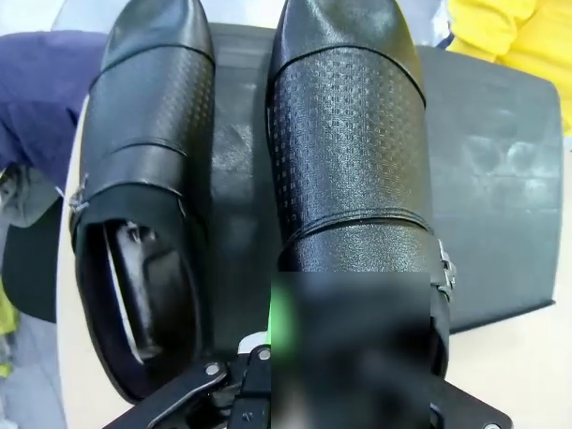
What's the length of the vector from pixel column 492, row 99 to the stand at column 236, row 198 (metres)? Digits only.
0.239

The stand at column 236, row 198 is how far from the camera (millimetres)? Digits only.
238

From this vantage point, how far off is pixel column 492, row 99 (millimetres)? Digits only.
256

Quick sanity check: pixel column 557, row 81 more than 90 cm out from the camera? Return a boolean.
false

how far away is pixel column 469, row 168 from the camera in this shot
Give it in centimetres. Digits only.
25.9

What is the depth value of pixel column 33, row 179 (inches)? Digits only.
28.1

